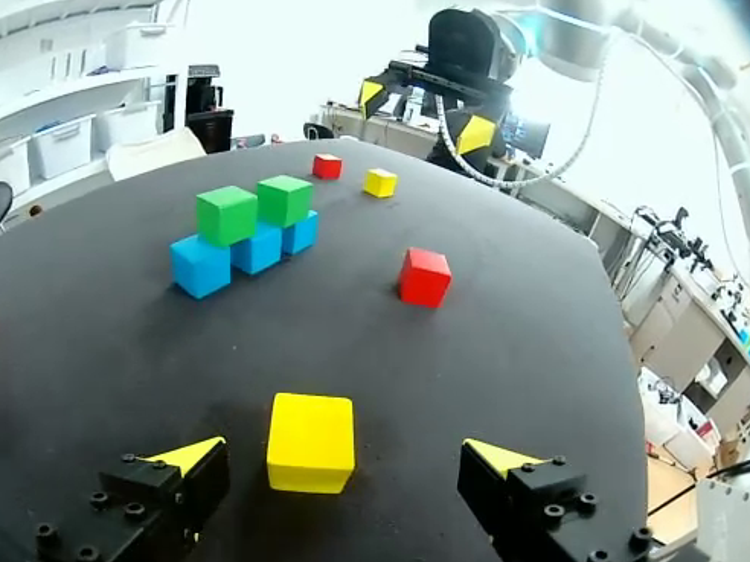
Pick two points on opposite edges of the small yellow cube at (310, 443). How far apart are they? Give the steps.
Real size ~ 3.1 cm
Endpoints: (267, 441), (354, 447)
Size in the image = sqrt((354 - 267)**2 + (447 - 441)**2) = 87 px
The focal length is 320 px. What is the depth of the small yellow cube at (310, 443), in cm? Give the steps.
Distance = focal length * real size / size in the image = 320 * 3.1 / 87 = 11.4 cm
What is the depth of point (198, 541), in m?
0.09
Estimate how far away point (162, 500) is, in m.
0.06
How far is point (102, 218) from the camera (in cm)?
26.3
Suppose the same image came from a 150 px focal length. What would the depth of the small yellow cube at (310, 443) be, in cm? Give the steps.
Distance = focal length * real size / size in the image = 150 * 3.1 / 87 = 5.3 cm
